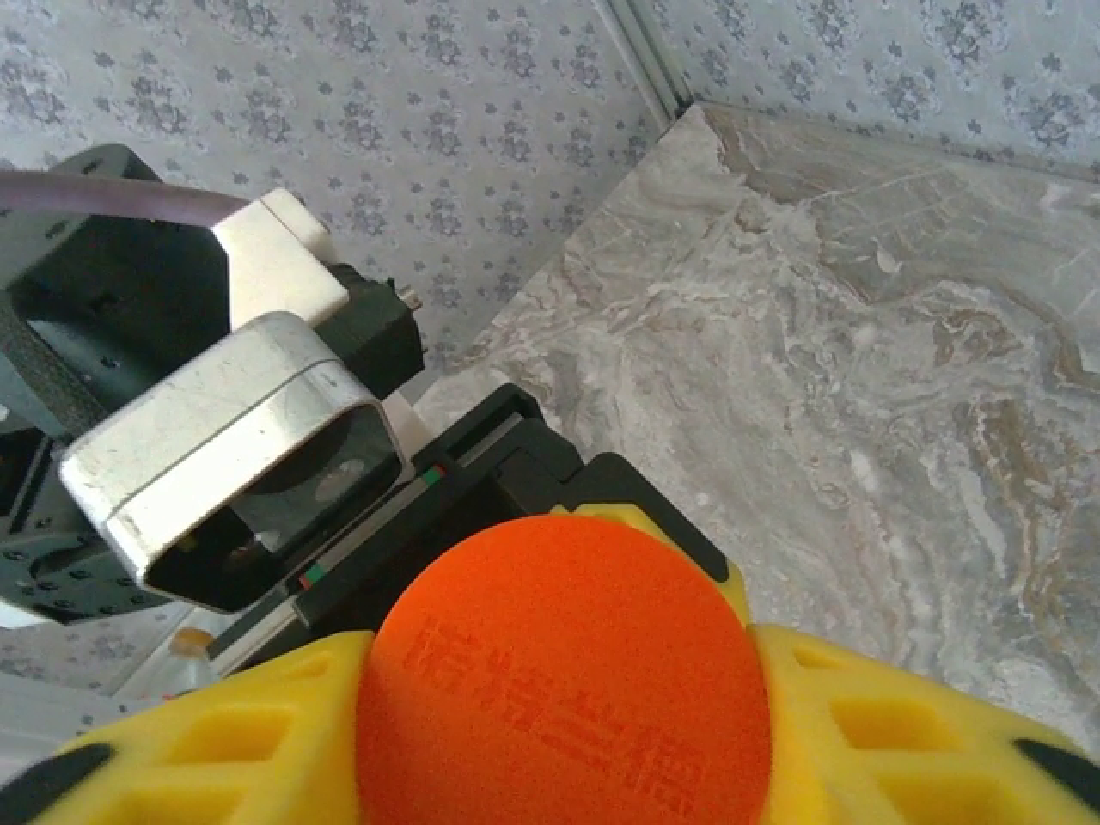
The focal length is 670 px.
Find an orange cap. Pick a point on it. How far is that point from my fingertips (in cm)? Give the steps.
Where the fingertips would meet: at (559, 667), depth: about 9.3 cm
Orange cap: at (559, 674), depth: about 7.6 cm
Forward = object depth - fingertip depth = 7.6 - 9.3 = -1.7 cm
Right of the fingertips: about 0.0 cm
Down from the fingertips: about -0.6 cm
Distance = sqrt(forward^2 + right^2 + down^2) = sqrt((-1.7)^2 + 0.0^2 + (-0.6)^2) = 1.8 cm
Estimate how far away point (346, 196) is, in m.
0.68
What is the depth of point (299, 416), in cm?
9.7
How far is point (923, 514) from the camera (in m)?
0.42
